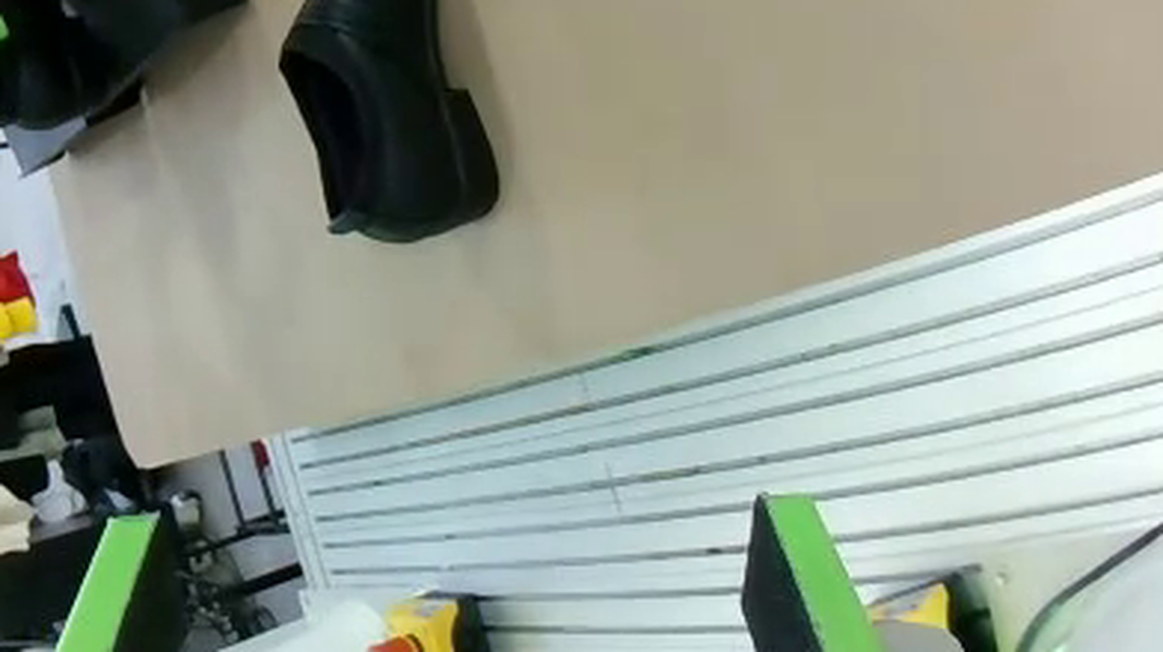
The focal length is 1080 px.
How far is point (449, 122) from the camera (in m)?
0.615
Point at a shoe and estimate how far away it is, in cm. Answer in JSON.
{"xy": [407, 170], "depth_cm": 59.1}
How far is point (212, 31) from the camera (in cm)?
86.5
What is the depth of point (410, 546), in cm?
101.4
